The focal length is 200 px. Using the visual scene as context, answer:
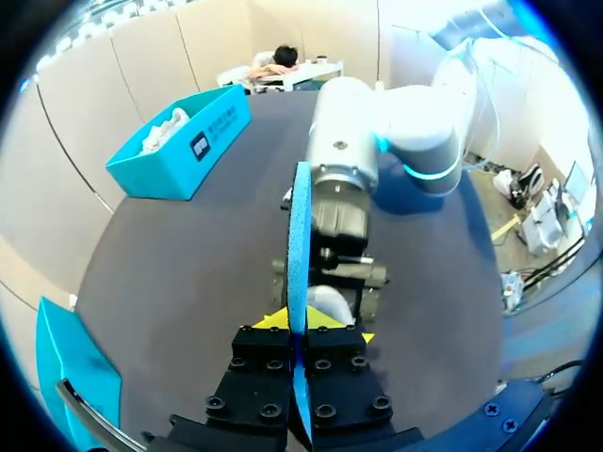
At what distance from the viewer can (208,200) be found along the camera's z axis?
378mm

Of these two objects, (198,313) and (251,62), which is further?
(251,62)

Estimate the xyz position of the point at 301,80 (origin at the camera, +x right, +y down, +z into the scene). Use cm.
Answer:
(1.4, -108.5, 114.1)

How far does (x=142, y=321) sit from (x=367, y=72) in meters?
2.285

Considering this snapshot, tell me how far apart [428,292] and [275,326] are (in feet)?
0.813

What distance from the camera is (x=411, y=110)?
6.93 inches

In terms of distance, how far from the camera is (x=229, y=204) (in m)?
0.363

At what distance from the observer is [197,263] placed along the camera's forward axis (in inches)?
11.78

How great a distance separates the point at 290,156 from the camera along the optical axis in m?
0.425

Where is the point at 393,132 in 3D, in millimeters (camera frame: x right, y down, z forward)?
(110, -116, 195)

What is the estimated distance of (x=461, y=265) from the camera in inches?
9.73

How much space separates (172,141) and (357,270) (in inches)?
15.02

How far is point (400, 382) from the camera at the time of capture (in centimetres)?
17.4

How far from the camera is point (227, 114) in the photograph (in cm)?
44.1

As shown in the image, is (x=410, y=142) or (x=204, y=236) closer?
(x=410, y=142)

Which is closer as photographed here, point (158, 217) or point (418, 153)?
point (418, 153)

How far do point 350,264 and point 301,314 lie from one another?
11.8cm

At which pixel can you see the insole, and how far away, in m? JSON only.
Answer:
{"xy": [299, 235], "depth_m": 0.088}

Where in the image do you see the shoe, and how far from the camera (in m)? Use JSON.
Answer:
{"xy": [330, 302], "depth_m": 0.146}
